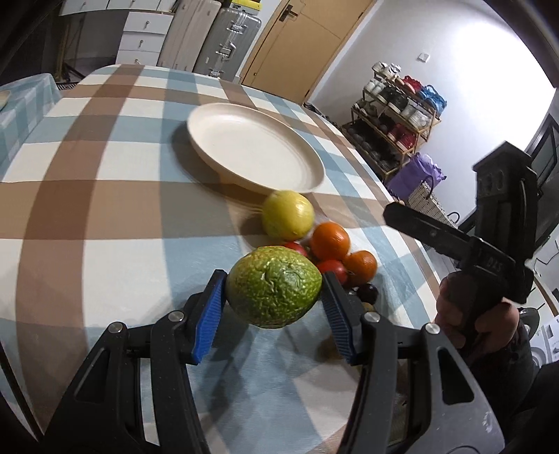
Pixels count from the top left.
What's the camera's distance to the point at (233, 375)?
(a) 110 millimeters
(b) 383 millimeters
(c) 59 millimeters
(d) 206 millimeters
a
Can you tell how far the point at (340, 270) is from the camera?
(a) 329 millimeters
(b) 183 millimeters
b
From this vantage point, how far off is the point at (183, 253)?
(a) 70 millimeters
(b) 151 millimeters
b
